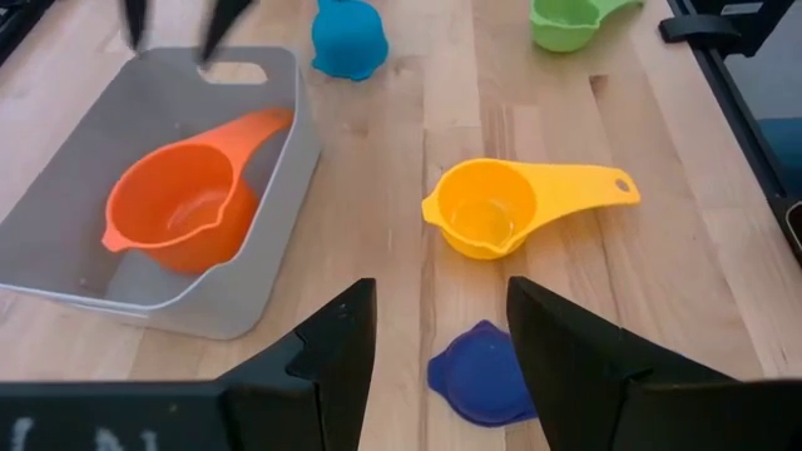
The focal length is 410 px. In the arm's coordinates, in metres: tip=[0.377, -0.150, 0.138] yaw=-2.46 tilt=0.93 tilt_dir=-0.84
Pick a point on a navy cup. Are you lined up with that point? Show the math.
Navy cup: at (483, 375)
Where the gripper would land if lowered straight down: (441, 401)
Error right in the picture: about 0.023 m
Error up in the picture: about 0.009 m
Picture right, in the arm's axes = (cos(yaw), sin(yaw)) = (cos(-2.46), sin(-2.46)) = (-0.777, -0.630)
Picture up, in the arm's axes = (-sin(yaw), cos(yaw)) = (0.630, -0.777)
Move = error right * picture right + error up * picture up = 0.023 * (-0.777, -0.630) + 0.009 * (0.630, -0.777) = (-0.012, -0.021) m
New position = tip + move = (0.377, -0.150) + (-0.012, -0.021) = (0.365, -0.171) m
Length of the move = sqrt((-0.012)^2 + (-0.021)^2) = 0.024 m
Lined up (within 0.02 m)? 0.024 >= 0.02, so no
